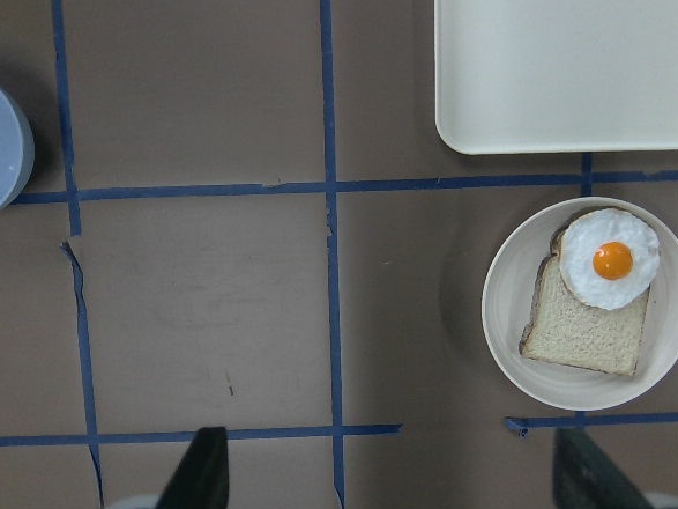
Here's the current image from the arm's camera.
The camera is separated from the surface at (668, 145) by 49.3cm.
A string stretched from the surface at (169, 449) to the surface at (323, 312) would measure 20.8cm.
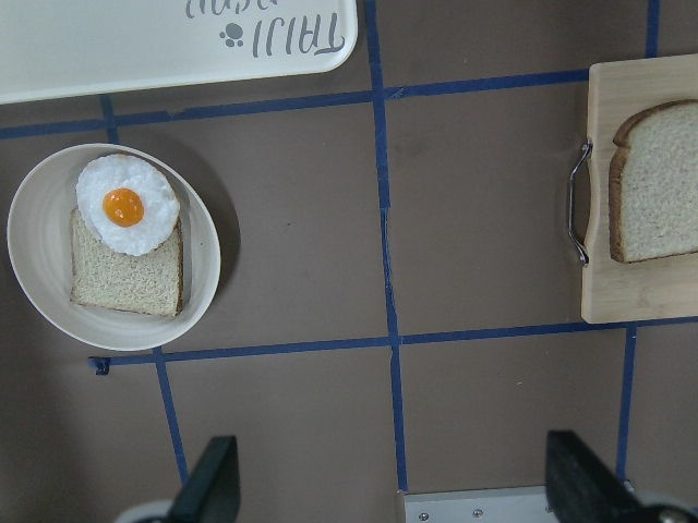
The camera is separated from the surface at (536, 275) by 49.2cm.
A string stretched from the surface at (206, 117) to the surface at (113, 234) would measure 13.8cm.
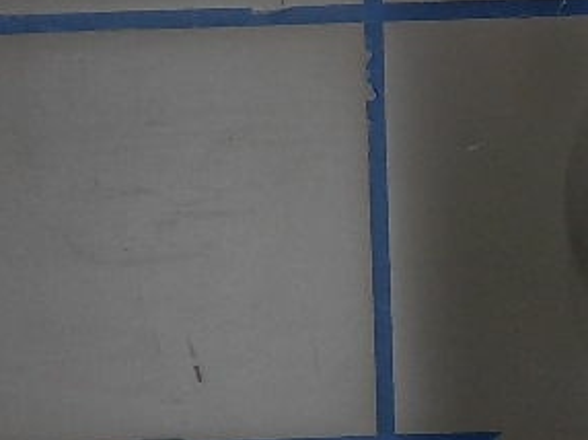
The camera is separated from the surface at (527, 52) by 49.4cm.
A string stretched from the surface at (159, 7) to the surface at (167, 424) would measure 23.3cm.
